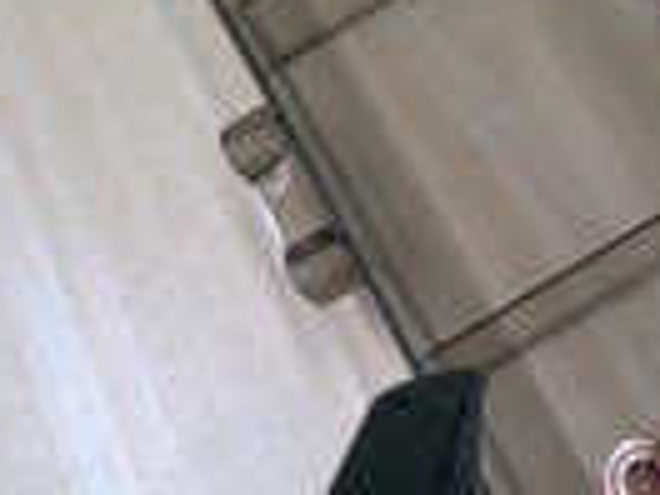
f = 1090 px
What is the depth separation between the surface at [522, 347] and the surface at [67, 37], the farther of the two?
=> 5.3 cm.
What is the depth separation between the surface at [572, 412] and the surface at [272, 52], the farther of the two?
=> 4.3 cm.
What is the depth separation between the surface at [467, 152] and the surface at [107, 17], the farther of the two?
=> 3.5 cm.
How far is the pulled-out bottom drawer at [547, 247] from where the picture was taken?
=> 18.2 cm.
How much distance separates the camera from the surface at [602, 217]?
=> 18.1 cm.
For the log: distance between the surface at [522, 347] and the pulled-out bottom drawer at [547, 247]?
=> 1.8 cm.
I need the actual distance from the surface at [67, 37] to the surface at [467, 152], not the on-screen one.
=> 8.4 cm.
